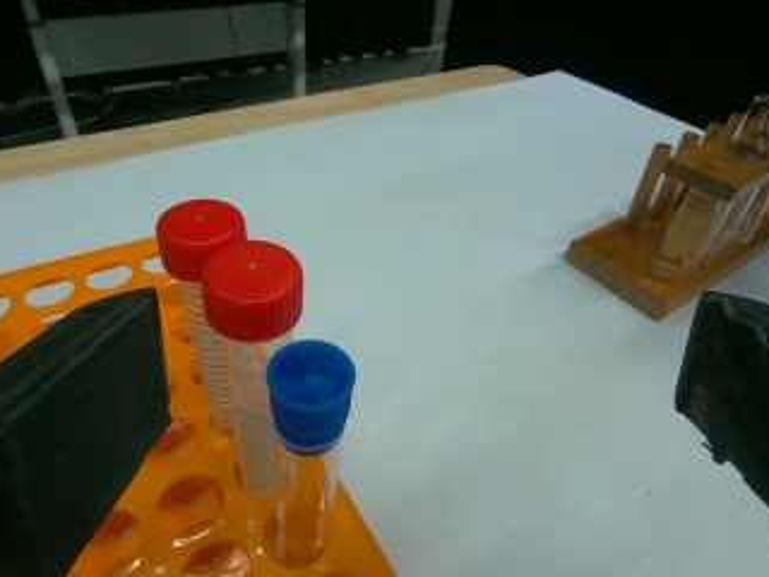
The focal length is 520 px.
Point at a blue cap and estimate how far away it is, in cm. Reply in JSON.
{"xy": [311, 369], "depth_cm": 9.8}
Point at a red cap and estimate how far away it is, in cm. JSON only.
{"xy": [200, 224], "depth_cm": 12.4}
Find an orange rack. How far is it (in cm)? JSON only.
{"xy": [179, 530], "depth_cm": 14.1}
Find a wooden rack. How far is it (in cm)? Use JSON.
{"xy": [657, 256], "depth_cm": 29.2}
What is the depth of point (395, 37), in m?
2.458
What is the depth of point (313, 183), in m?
0.377
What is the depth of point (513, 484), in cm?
21.0
